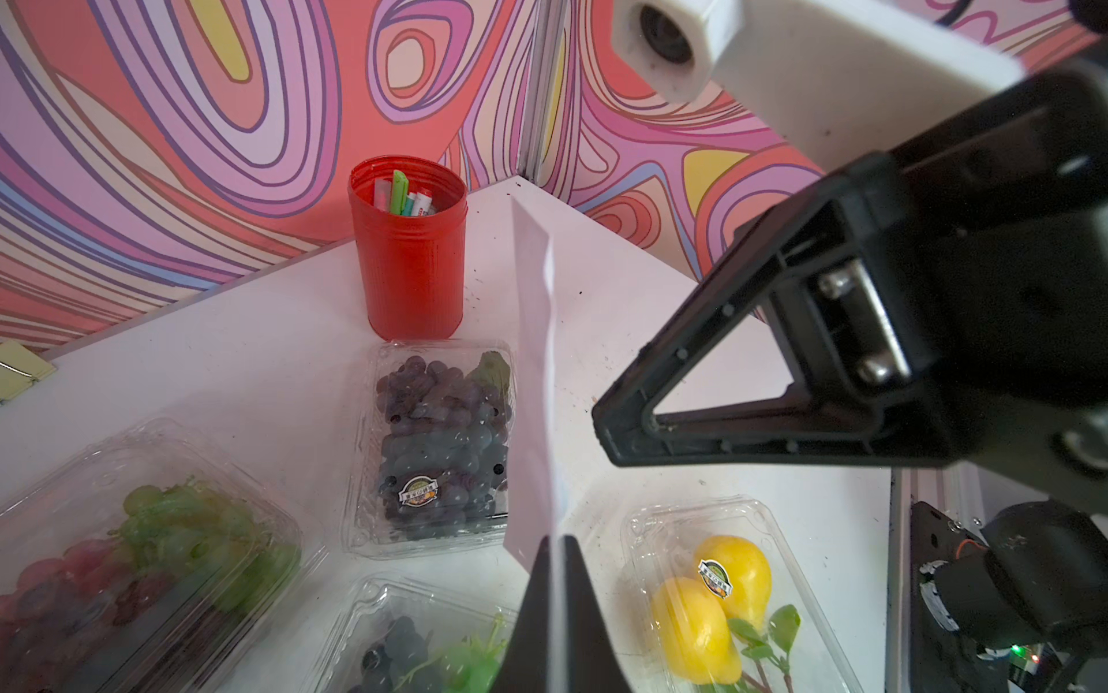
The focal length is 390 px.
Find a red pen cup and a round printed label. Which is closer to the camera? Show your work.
Red pen cup: pixel (410, 249), depth ≈ 35.7 cm
Round printed label: pixel (713, 576), depth ≈ 27.5 cm
Compare the depths: 27.5 < 35.7
Closer: round printed label
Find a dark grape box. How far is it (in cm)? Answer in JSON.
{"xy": [429, 474], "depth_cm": 27.6}
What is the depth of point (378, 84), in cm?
49.5
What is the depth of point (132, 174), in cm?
35.6
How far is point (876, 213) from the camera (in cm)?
8.9
